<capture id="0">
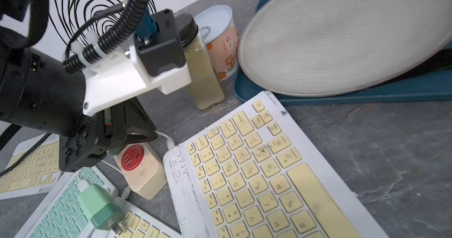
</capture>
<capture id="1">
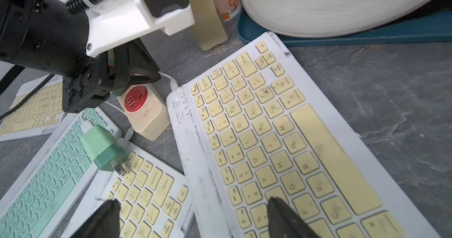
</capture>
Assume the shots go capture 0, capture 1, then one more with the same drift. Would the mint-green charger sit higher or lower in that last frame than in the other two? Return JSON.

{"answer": "higher"}

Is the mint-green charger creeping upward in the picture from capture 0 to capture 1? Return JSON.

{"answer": "yes"}

